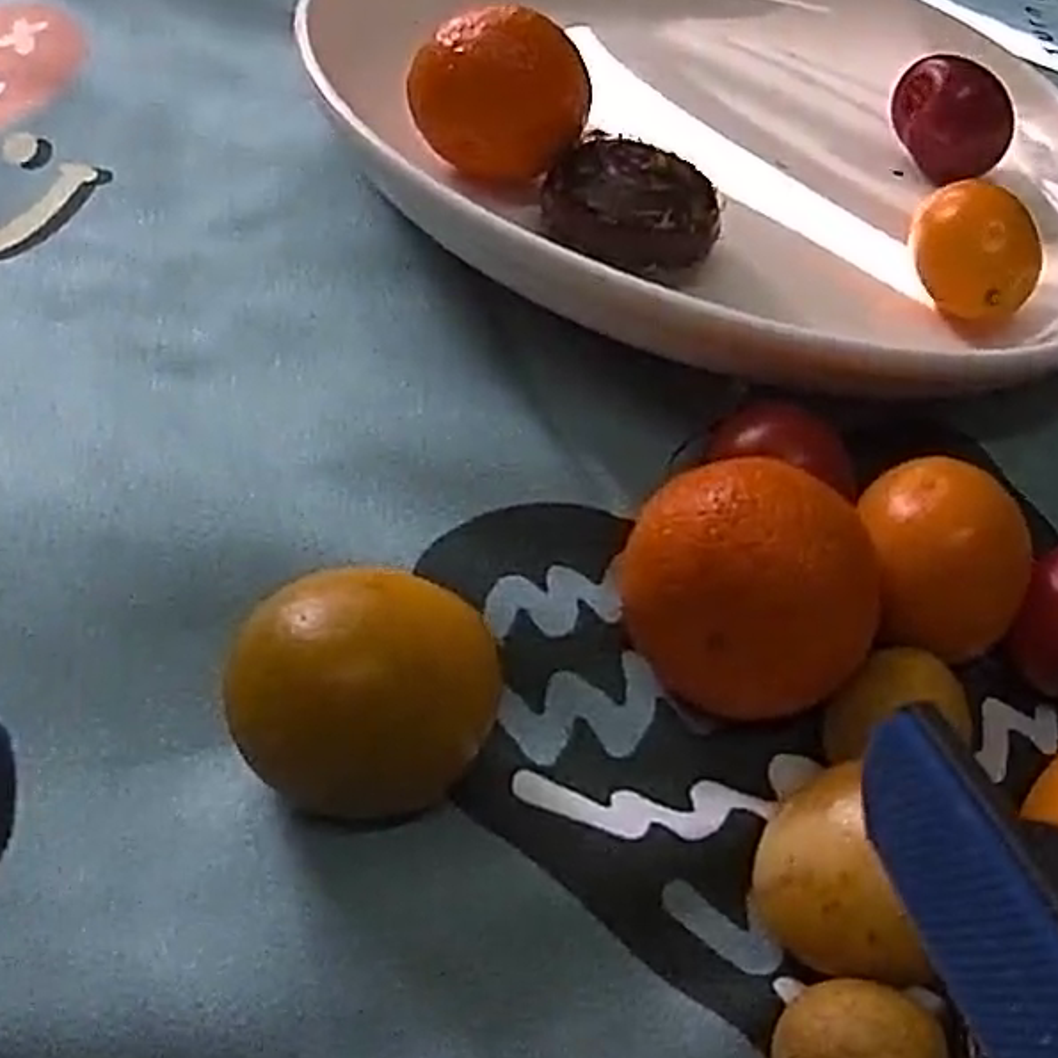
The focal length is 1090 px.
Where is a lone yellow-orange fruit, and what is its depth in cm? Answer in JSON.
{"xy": [365, 689], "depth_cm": 14.7}
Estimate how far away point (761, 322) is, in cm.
20.1
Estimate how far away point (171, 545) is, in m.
0.195
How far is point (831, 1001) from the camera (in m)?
0.128
